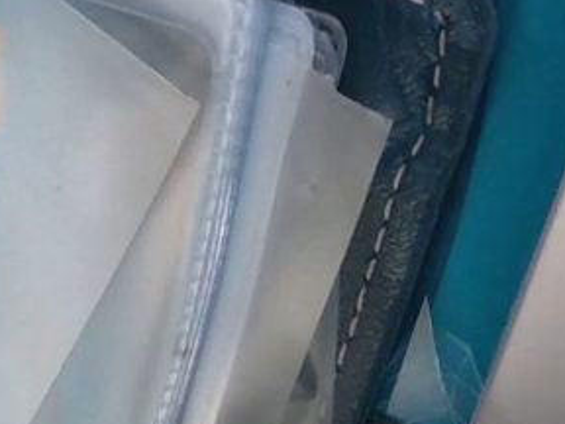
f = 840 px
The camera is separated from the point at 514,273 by 0.07 meters.
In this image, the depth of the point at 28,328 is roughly 0.09 meters.
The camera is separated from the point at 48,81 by 0.08 meters.
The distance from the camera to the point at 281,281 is 0.08 meters.
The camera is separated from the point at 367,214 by 0.08 meters.
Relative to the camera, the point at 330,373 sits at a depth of 0.08 meters.
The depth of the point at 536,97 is 0.07 meters.
